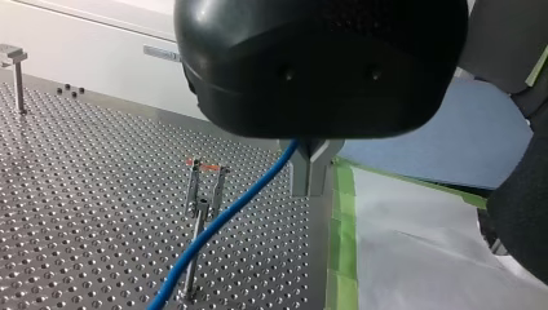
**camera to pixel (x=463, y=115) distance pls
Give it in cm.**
104.7 centimeters

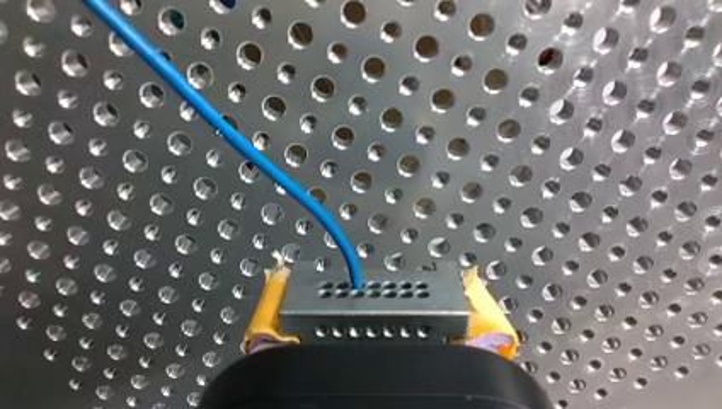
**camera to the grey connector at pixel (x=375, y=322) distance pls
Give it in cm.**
10.9 centimeters

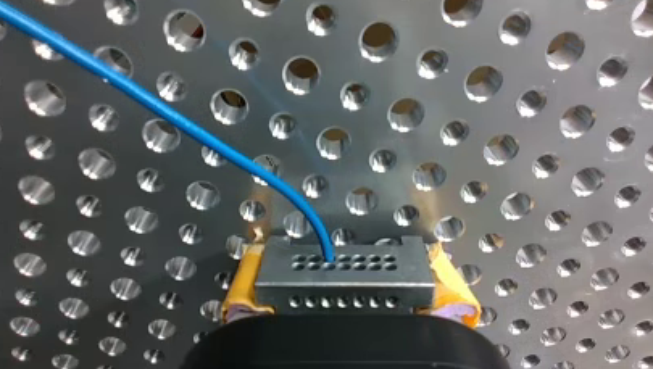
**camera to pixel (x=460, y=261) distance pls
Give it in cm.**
15.1 centimeters

